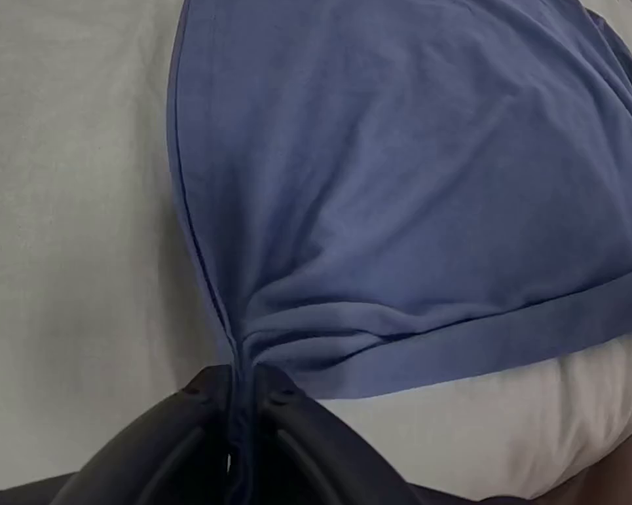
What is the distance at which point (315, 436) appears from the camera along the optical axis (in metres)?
0.076

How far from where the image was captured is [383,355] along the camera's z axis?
16.1 centimetres

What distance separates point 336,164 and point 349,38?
10.9 centimetres

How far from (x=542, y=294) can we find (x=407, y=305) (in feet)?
0.296

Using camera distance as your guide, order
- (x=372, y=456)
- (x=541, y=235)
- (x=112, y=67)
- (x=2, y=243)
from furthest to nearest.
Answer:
(x=541, y=235) > (x=112, y=67) > (x=2, y=243) > (x=372, y=456)

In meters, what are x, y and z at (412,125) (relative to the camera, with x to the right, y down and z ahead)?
(0.060, -0.075, 0.214)

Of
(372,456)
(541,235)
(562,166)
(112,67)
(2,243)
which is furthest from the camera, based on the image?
(562,166)

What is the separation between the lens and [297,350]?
5.91 inches

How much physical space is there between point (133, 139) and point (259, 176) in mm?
70

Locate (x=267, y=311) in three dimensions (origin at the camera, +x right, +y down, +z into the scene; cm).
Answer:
(-2.0, 2.5, 15.4)

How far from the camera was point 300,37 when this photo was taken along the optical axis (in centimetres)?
21.9

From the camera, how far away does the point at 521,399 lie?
17.2cm

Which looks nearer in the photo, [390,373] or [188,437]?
[188,437]

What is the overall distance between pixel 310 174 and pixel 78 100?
0.464 ft

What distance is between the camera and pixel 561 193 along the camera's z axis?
224 millimetres

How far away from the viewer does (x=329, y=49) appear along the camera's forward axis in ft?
0.723

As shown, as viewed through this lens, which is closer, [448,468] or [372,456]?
[372,456]

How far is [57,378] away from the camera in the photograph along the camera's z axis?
12.4cm

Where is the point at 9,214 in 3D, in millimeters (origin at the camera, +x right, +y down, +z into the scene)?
(-150, -16, 140)

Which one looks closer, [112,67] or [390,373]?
[390,373]

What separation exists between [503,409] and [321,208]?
0.139 m

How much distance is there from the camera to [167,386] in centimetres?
13.5

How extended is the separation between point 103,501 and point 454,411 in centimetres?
15.6
